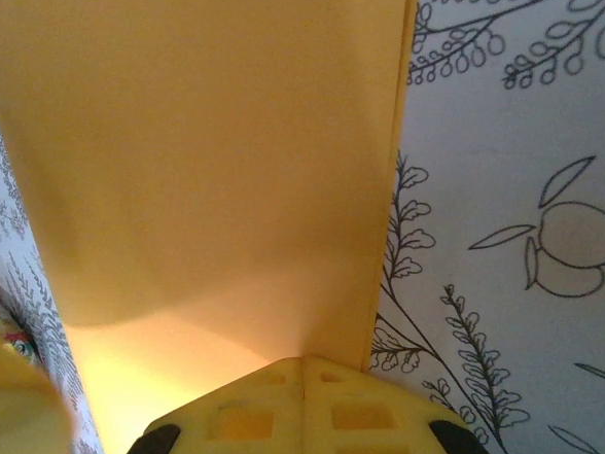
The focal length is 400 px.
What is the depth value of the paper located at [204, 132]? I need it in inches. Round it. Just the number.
4
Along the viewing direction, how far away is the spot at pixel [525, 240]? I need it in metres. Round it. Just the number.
0.06
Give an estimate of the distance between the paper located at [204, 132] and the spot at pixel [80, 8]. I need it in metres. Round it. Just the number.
0.05
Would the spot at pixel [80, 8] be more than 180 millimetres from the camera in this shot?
Nope
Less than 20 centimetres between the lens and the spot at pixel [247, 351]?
Yep
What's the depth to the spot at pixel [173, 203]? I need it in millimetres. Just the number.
108
